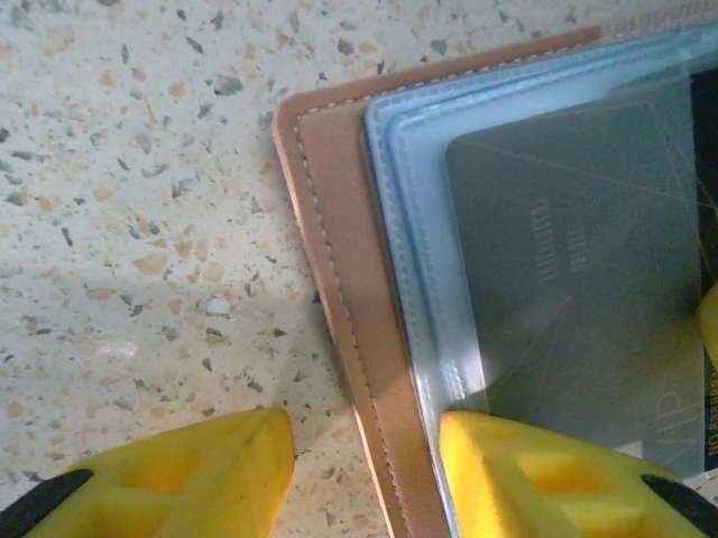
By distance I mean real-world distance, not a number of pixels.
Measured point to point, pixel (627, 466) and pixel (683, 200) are 5cm apart.
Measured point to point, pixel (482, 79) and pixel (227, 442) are 8cm apart.
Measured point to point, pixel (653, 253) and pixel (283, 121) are 7cm apart.
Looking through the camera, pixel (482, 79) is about 8cm away.
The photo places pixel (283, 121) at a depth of 7cm.
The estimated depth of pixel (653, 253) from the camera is 8cm.
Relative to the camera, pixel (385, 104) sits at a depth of 7cm.
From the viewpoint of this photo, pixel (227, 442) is 7cm away.
